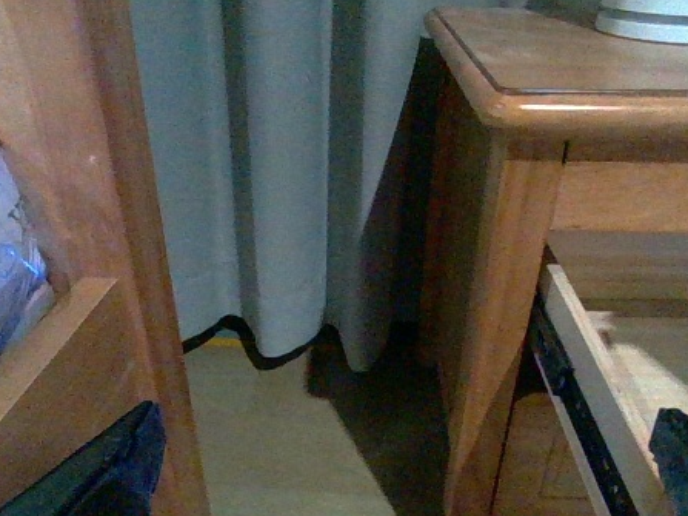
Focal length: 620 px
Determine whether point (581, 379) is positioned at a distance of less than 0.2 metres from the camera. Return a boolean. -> false
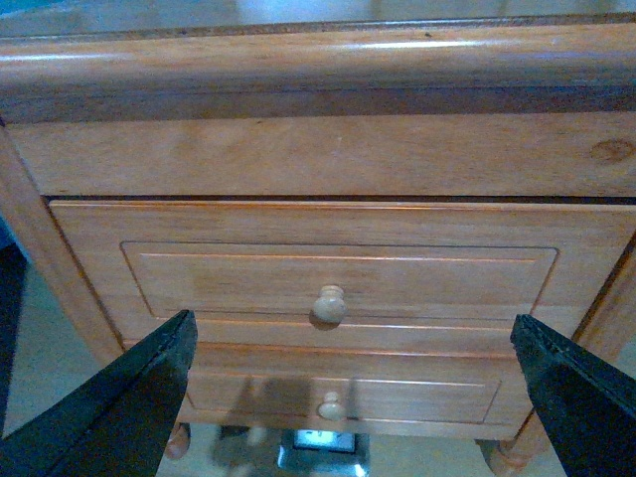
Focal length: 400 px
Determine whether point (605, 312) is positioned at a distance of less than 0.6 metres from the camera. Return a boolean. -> true
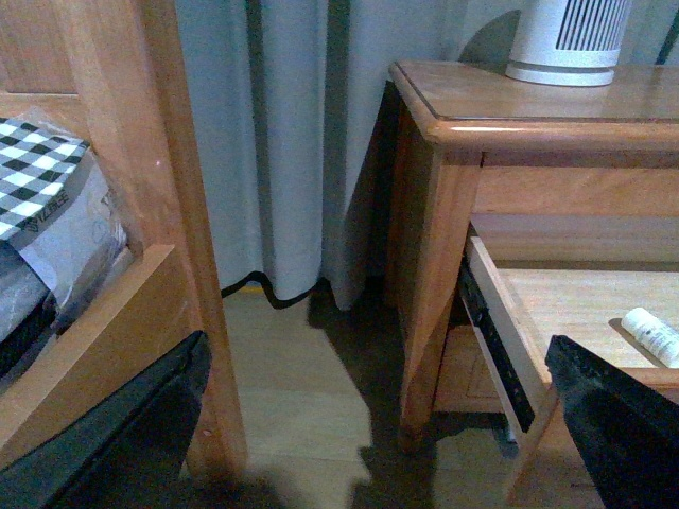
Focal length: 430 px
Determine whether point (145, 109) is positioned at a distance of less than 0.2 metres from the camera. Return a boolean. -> false
